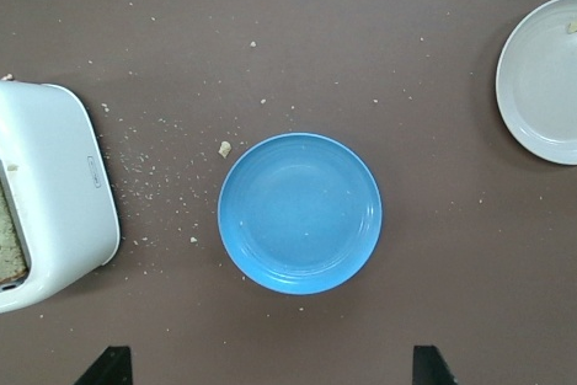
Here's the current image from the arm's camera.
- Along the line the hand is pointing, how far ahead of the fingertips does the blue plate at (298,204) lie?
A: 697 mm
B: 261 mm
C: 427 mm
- C
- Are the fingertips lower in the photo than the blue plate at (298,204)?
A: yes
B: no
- A
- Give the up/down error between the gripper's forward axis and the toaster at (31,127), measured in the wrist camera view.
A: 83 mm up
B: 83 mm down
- A
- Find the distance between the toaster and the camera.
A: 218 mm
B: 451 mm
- B
